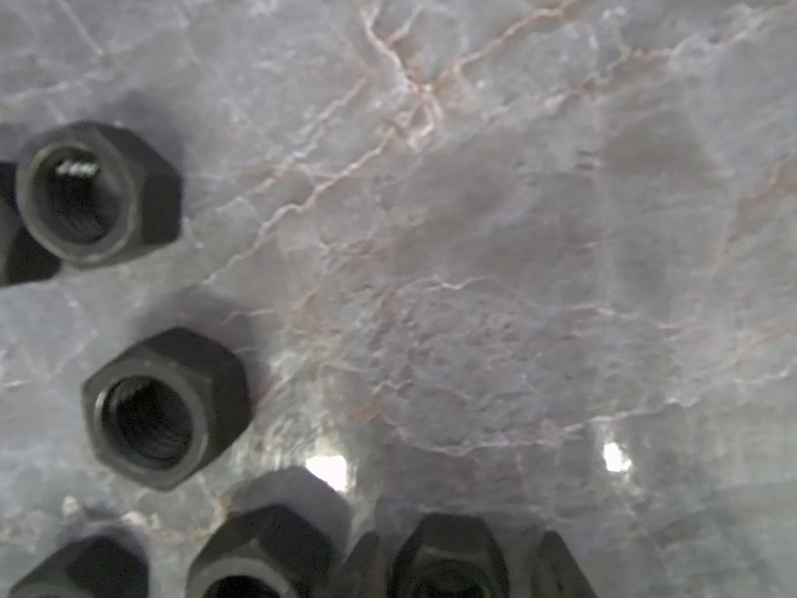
If the black nut at [449, 570] shifted slightly right in the frame, would the horizontal distance between the black nut at [449, 570] and the neighbour nut at [258, 570] shrink? Answer: no
For someone standing across from the camera and looking straight back at it, is the black nut at [449, 570] to the right or left of the neighbour nut at [258, 570]? Answer: left
